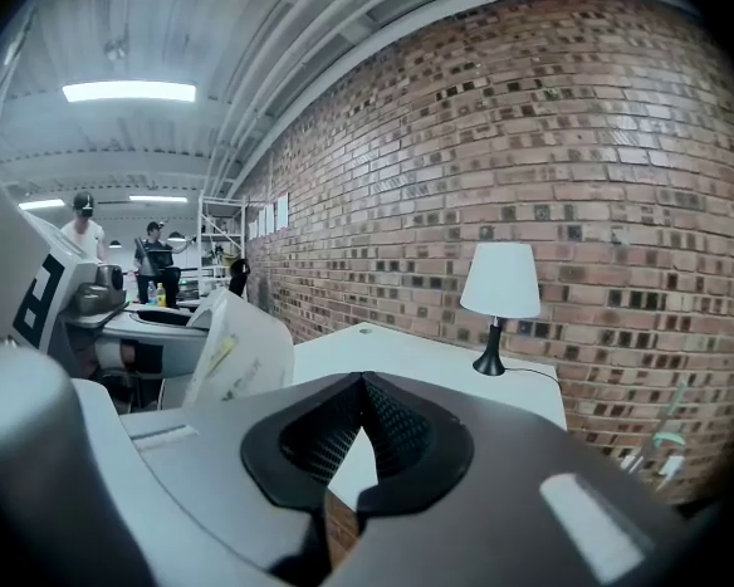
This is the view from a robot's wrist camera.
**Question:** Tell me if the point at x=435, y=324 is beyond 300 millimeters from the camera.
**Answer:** Yes

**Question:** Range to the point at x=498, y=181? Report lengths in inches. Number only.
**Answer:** 19.1

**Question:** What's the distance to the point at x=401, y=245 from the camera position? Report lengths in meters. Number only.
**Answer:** 0.763

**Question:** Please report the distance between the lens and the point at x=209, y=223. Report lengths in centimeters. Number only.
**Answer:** 201.9

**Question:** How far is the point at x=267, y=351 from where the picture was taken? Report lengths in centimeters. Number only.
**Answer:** 10.0

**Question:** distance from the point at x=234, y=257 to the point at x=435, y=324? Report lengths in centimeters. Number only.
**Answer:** 261.6

